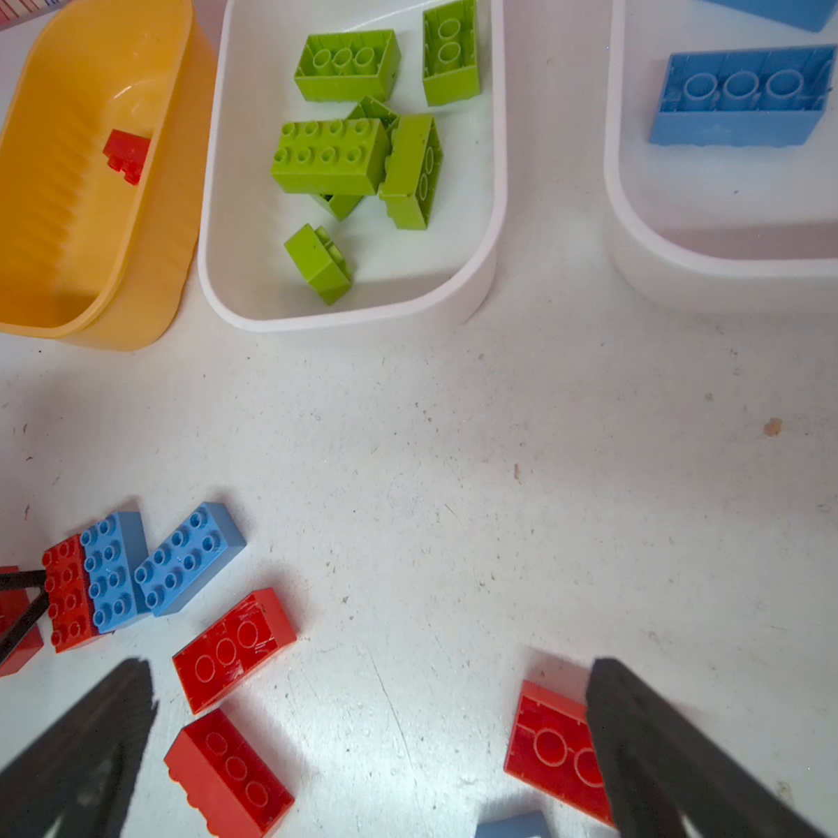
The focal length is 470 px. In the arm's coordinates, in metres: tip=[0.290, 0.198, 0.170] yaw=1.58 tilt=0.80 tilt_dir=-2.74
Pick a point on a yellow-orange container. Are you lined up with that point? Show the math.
Yellow-orange container: pixel (80, 246)
Going straight down, the gripper lands at: (474, 600)
Error right in the picture ≈ -0.305 m
Error up in the picture ≈ 0.255 m
Picture right, in the arm's axes = (cos(yaw), sin(yaw)) = (cos(1.58), sin(1.58)) = (-0.009, 1.000)
Picture up, in the arm's axes = (-sin(yaw), cos(yaw)) = (-1.000, -0.009)
Move = error right × picture right + error up × picture up = -0.305 × (-0.009, 1.000) + 0.255 × (-1.000, -0.009) = (-0.252, -0.307) m
Target = tip + move = (0.290, 0.198) + (-0.252, -0.307) = (0.038, -0.109) m
Distance to move = √((-0.252)² + (-0.307)²) = 0.397 m
Lined up (within 0.02 m)? 0.397 ≥ 0.02, so no
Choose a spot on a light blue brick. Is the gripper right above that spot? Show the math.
Light blue brick: pixel (197, 551)
Going straight down, the gripper lands at: (474, 600)
Error right in the picture ≈ -0.157 m
Error up in the picture ≈ 0.023 m
Picture right, in the arm's axes = (cos(yaw), sin(yaw)) = (cos(1.58), sin(1.58)) = (-0.009, 1.000)
Picture up, in the arm's axes = (-sin(yaw), cos(yaw)) = (-1.000, -0.009)
Move = error right × picture right + error up × picture up = -0.157 × (-0.009, 1.000) + 0.023 × (-1.000, -0.009) = (-0.022, -0.157) m
Target = tip + move = (0.290, 0.198) + (-0.022, -0.157) = (0.268, 0.041) m
Distance to move = √((-0.022)² + (-0.157)²) = 0.159 m
Lined up (within 0.02 m)? 0.159 ≥ 0.02, so no
